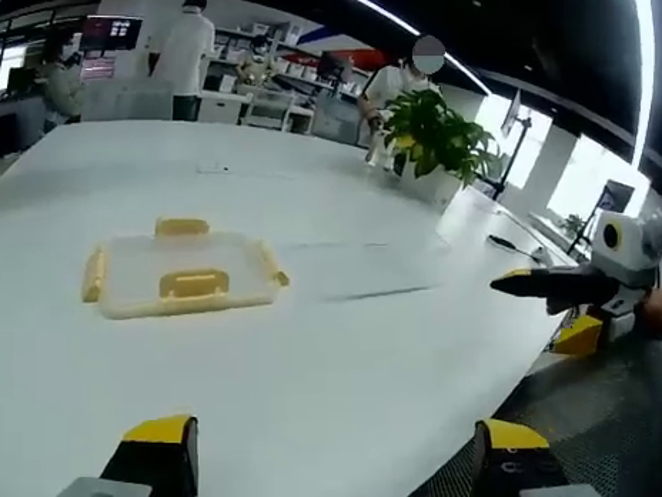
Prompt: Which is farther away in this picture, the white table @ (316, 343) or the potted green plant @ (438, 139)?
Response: The potted green plant.

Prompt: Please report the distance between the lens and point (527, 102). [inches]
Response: Roughly 192.0in.

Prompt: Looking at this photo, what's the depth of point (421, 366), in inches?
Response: Roughly 10.4in.

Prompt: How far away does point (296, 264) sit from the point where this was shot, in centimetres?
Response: Roughly 34.8cm.

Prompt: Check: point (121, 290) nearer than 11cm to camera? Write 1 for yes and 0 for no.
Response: 0

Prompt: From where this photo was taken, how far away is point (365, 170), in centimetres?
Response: Roughly 99.0cm.

